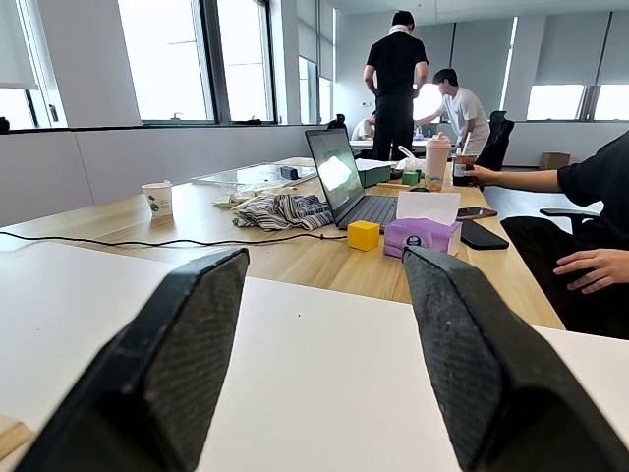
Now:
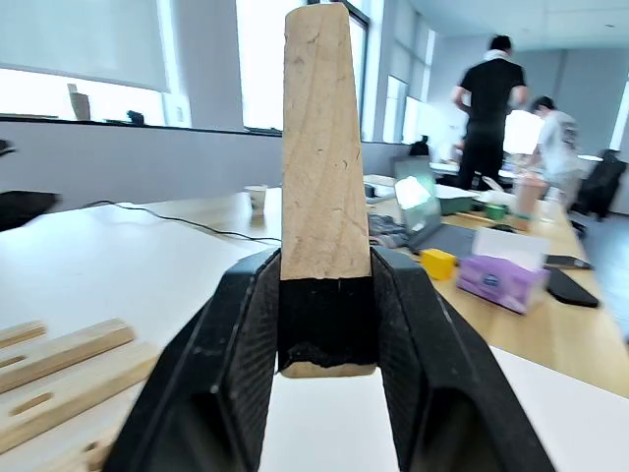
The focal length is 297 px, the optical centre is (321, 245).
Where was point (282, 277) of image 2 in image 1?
moved
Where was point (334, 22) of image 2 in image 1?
out of view
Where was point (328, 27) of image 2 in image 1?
out of view
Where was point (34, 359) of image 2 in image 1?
out of view
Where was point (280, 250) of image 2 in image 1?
moved
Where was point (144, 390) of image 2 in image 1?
on the gripper
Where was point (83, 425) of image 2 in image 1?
out of view
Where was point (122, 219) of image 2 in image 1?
out of view
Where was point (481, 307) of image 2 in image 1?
hidden
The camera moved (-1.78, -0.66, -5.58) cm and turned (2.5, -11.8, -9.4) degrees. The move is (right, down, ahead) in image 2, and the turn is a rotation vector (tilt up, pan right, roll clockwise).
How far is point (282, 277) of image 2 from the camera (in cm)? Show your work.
In image 1: it moved, so can't triangulate
Depth by eye: about 8.9 cm
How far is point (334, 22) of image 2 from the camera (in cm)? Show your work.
In image 1: out of view, so can't triangulate
Depth by eye: about 11.5 cm
